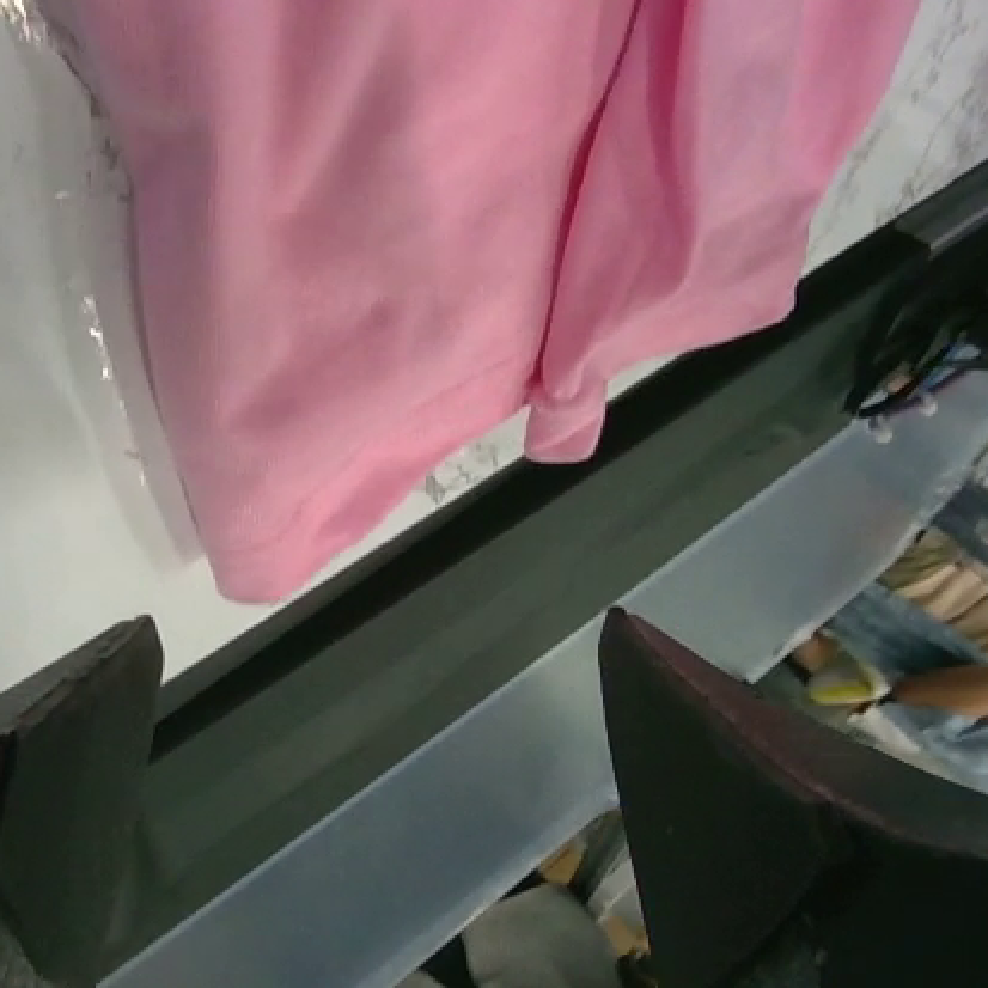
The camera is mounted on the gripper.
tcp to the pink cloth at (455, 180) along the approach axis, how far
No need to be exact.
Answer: About 71 millimetres.
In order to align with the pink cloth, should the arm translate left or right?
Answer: Right.
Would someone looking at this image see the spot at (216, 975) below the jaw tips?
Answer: Yes.
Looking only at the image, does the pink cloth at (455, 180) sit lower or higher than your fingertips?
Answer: Higher.
